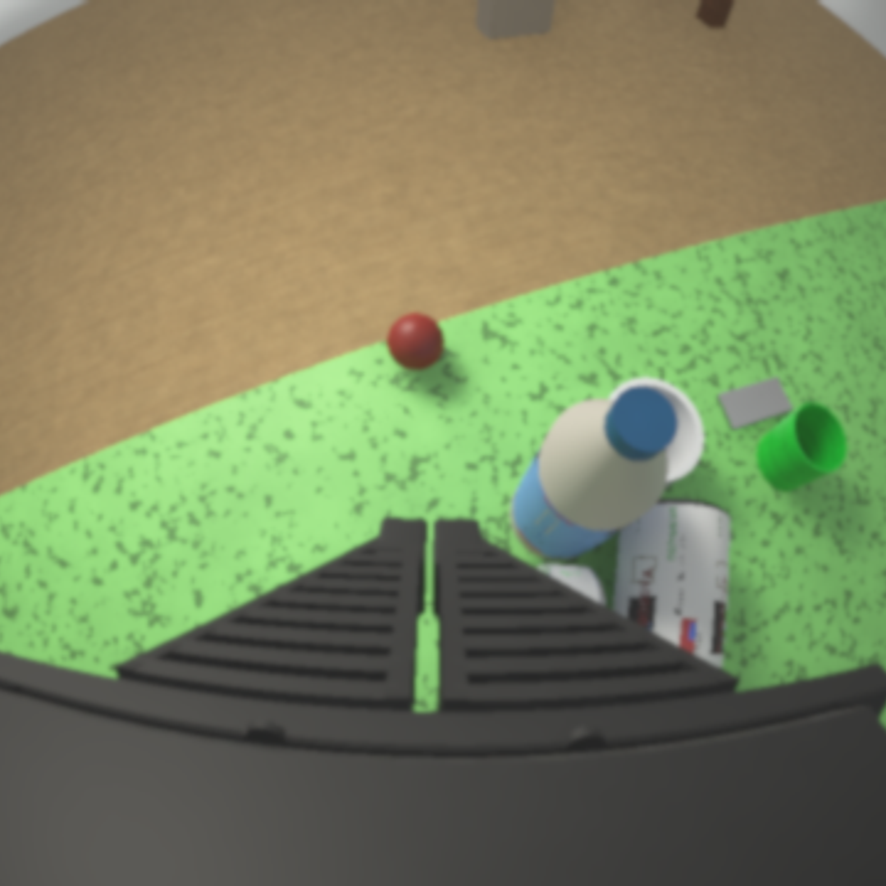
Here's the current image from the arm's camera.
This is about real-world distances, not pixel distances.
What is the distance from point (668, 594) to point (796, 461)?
159 millimeters

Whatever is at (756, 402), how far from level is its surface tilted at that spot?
0 deg

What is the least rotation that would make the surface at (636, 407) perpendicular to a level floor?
90 deg

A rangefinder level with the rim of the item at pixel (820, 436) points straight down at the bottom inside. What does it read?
49 millimeters

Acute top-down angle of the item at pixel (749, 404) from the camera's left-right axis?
16 deg

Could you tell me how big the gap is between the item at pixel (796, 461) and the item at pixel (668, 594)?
80 millimeters

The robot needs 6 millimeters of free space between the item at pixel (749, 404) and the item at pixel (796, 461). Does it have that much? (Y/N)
Y

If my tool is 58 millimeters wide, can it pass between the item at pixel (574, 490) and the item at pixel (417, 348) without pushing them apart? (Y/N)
Y

